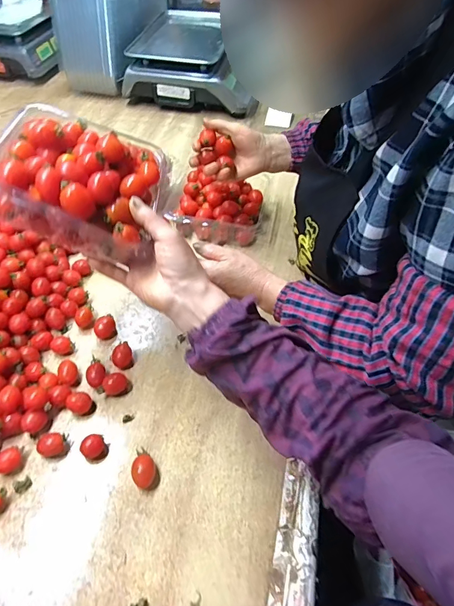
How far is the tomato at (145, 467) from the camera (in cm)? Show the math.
Endpoints: (145, 450), (145, 491)
Actual span ≈ 4.8 cm
Apparent span = 491 − 450 = 41 px
Focal length ≈ 390 px
Depth = focal length × actual span ÷ apparent span = 390 × 4.8 ÷ 41 = 45.7 cm
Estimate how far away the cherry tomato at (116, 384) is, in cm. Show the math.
Endpoints: (101, 384), (130, 384)
Actual span ≈ 3.9 cm
Apparent span = 130 − 101 = 29 px
Depth = focal length × actual span ÷ apparent span = 390 × 3.9 ÷ 29 = 52.4 cm
